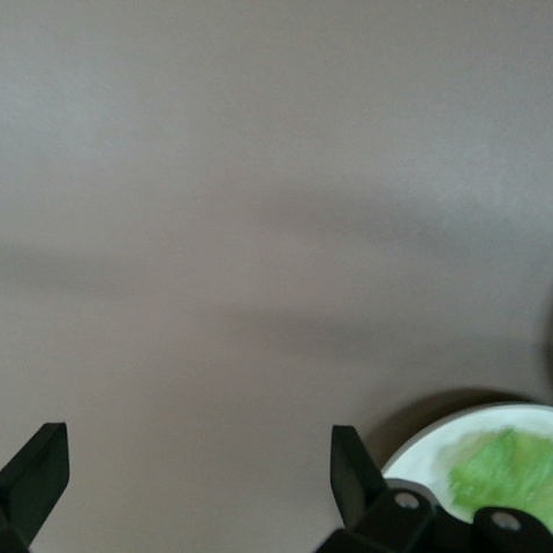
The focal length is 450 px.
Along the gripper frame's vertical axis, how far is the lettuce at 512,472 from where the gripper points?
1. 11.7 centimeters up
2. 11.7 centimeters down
2
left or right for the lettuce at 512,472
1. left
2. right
2
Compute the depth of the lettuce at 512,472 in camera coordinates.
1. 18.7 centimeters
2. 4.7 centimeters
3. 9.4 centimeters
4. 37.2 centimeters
4
